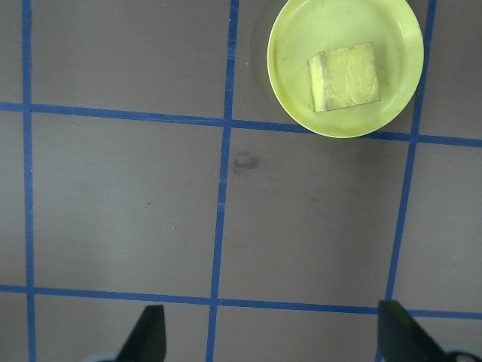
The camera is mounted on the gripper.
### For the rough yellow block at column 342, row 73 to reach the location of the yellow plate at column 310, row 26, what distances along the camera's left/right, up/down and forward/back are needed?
2.4 cm left; 7.0 cm up; 4.6 cm forward

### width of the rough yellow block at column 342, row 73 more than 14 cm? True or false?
false

